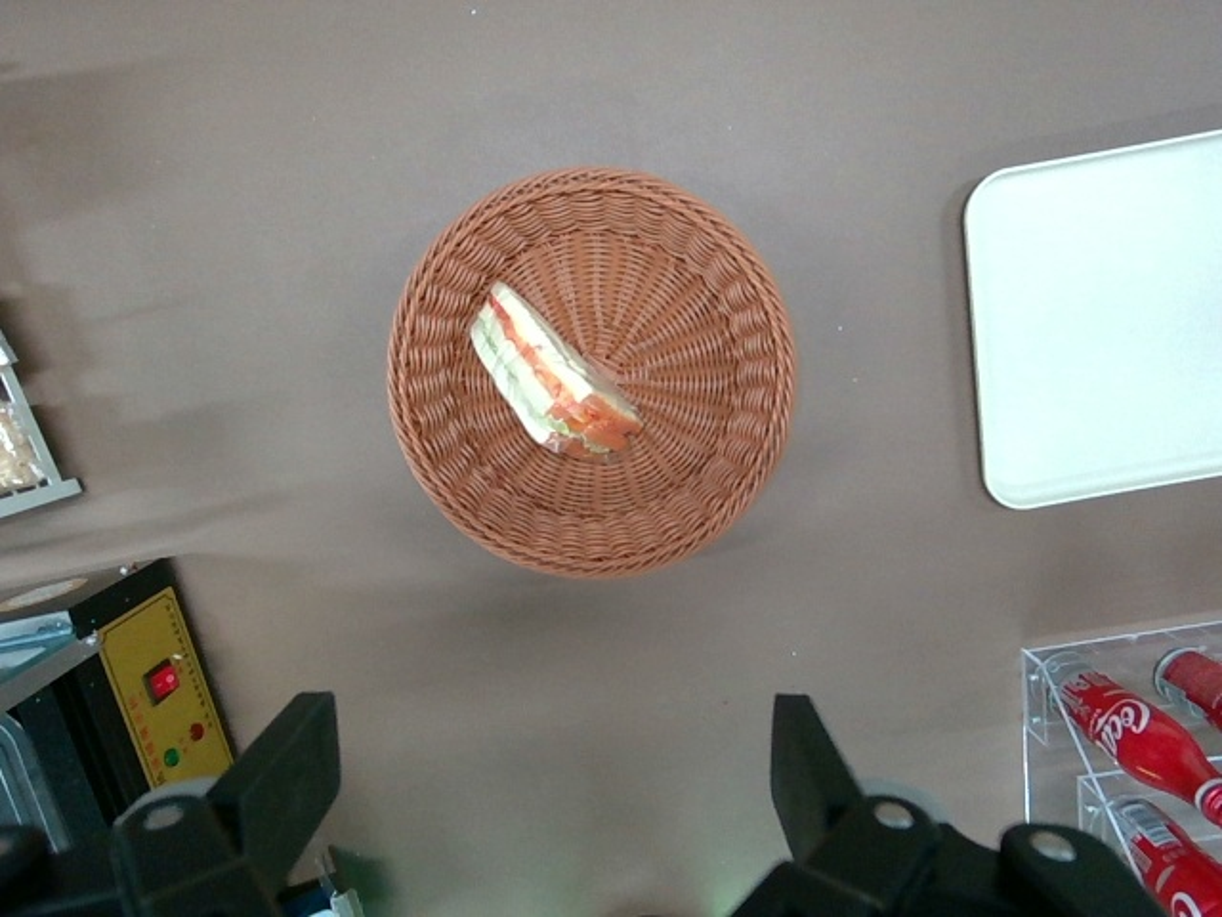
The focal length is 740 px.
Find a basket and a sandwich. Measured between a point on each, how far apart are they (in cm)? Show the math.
Basket: at (736, 480), depth ~ 55.7 cm
Sandwich: at (550, 373), depth ~ 47.7 cm
Offset in the image plane ~ 14.9 cm
Depth offset = 55.7 - 47.7 = 8.0 cm
Straight-line distance = sqrt(offset in the image plane**2 + depth offset**2) = sqrt(14.9**2 + 8.0**2) = 16.9 cm
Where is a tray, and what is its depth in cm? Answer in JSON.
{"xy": [1108, 325], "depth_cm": 58.0}
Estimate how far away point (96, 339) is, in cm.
58.1
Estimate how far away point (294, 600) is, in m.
0.625
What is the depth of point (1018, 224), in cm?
56.5
